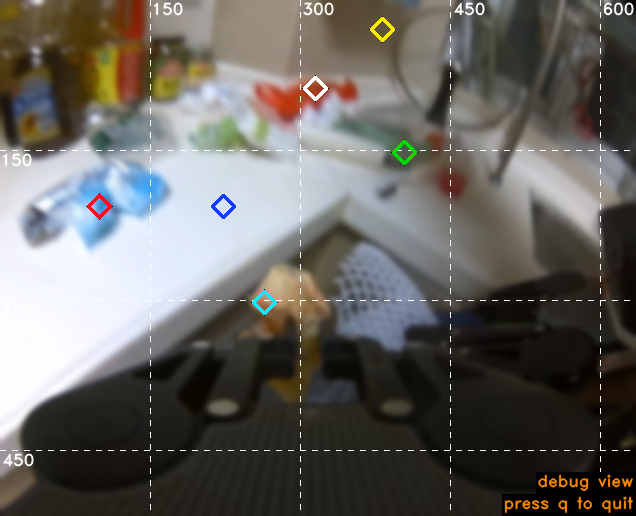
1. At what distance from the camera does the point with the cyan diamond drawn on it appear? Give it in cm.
around 14.4 centimetres
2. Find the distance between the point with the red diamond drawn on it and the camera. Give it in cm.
around 18.5 centimetres
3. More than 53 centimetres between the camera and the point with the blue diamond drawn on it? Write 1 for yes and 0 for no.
0
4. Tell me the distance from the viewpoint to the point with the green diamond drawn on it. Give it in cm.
around 33.5 centimetres
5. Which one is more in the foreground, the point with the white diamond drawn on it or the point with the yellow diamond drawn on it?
the point with the white diamond drawn on it
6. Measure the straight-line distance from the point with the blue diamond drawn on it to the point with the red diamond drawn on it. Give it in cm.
around 10.7 centimetres
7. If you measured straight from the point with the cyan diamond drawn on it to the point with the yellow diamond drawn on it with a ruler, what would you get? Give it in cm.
around 65.8 centimetres
